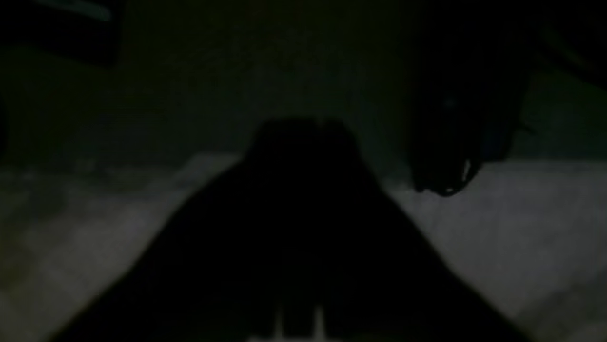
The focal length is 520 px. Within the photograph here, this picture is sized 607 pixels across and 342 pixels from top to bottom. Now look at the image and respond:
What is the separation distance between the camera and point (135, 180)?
0.77m

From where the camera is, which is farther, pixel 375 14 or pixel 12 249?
pixel 12 249

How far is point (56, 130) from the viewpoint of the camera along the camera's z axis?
28.72 inches

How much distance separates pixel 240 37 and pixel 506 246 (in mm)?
524

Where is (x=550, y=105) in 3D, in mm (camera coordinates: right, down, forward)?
(326, -87, 693)

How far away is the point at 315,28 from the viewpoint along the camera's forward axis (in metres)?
0.62

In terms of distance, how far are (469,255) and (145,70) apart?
0.57 m

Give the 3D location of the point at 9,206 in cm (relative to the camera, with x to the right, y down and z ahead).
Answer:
(-47.3, 5.6, 81.8)

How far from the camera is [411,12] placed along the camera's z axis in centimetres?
60.9

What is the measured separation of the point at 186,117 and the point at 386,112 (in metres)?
0.27

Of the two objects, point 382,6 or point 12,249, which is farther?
point 12,249

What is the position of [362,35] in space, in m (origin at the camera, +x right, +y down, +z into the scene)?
(0.071, -0.162, 0.627)

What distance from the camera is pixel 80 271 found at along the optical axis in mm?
890

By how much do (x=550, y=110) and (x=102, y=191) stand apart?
653mm

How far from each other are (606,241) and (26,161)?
90.2cm

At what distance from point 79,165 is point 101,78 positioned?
155 millimetres

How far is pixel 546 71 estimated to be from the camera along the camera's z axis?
665mm

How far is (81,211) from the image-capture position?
2.668 ft

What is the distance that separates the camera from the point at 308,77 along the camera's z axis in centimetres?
66.1

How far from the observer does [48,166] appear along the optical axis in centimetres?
76.6

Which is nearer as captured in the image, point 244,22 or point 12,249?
point 244,22
